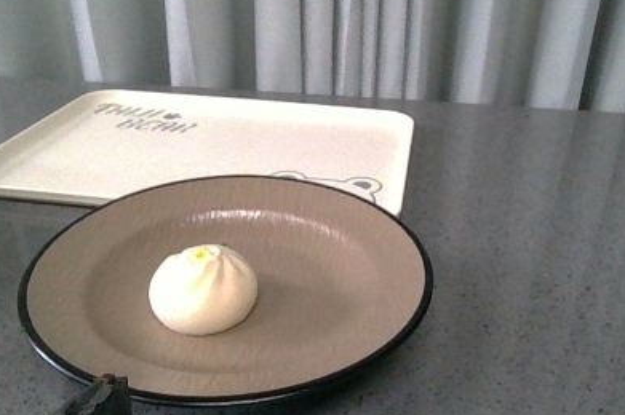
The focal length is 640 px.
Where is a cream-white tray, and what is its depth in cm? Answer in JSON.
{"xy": [112, 144], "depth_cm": 63.2}
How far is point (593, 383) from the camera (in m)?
0.342
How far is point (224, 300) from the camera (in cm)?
32.9
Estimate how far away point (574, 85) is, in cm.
75.1
